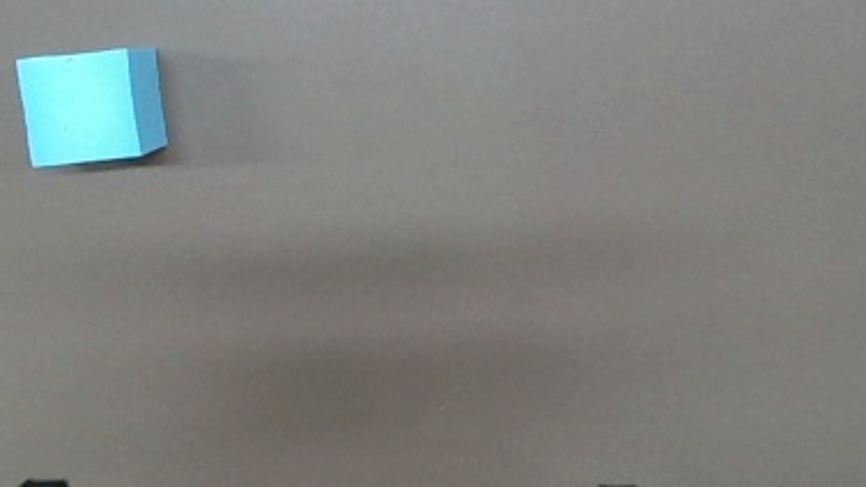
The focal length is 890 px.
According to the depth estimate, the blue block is 19.0 inches from the camera.
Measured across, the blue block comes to 2.9 inches.
